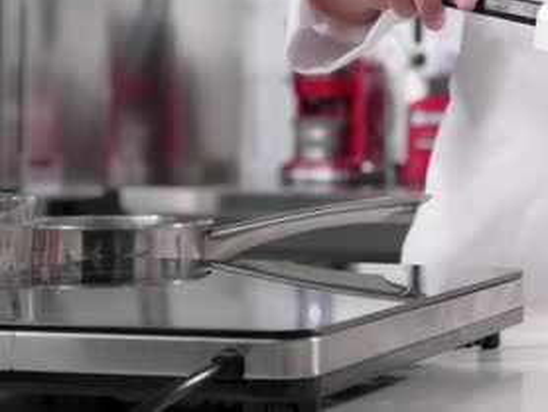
Q1. At what distance from the camera does the metal pot located at (174, 243) appear? Give it in m.
A1. 1.53m.

